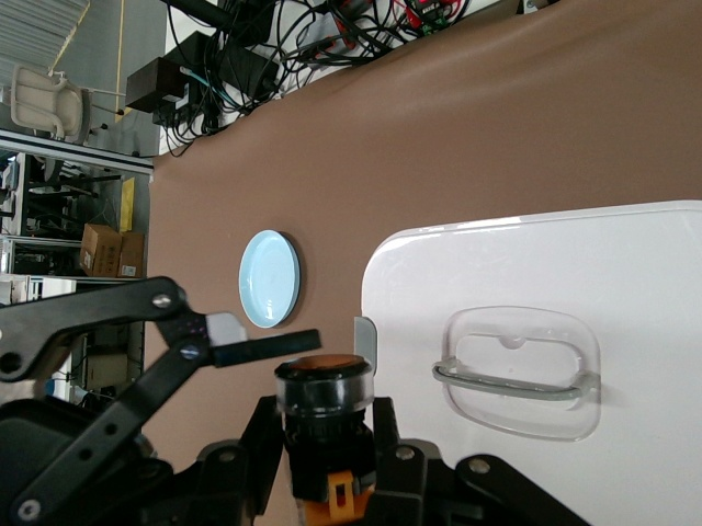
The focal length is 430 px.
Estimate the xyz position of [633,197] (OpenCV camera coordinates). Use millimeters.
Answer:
(273, -65, 411)

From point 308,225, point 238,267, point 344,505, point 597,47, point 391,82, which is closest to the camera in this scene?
point 344,505

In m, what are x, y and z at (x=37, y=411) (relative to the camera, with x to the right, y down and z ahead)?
(-0.096, 0.045, 0.127)

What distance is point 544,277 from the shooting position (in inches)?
12.43

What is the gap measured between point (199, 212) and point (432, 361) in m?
0.854

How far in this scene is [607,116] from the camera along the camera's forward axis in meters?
0.431

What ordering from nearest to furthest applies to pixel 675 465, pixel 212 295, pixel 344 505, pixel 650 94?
pixel 344 505, pixel 675 465, pixel 650 94, pixel 212 295

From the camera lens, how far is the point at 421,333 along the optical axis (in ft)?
1.275

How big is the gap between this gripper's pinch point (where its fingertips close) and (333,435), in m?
0.036

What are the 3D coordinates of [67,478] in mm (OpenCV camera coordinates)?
(-81, 60, 119)

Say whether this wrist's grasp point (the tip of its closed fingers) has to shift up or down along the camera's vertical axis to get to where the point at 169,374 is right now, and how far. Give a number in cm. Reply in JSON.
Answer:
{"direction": "up", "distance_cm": 2.2}

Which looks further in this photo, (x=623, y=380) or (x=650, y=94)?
(x=650, y=94)

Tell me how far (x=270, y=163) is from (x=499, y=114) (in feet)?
1.589

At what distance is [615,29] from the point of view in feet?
1.407

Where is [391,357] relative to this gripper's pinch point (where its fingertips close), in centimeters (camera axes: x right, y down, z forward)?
(4.7, 3.0, 24.6)

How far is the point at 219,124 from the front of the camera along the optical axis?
101.2 centimetres

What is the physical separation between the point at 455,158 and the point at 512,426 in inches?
13.72

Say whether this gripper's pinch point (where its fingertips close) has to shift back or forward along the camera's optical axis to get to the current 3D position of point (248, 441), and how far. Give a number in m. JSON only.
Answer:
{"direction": "back", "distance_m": 0.037}

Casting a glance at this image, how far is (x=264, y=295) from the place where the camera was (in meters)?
0.813

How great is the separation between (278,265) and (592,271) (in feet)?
1.913

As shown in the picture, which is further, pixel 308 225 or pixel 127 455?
pixel 308 225

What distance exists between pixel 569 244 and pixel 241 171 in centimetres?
76.4

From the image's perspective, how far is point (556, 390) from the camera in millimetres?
293

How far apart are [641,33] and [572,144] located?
0.116 m

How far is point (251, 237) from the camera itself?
2.899ft

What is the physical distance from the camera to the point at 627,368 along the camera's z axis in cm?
27.4
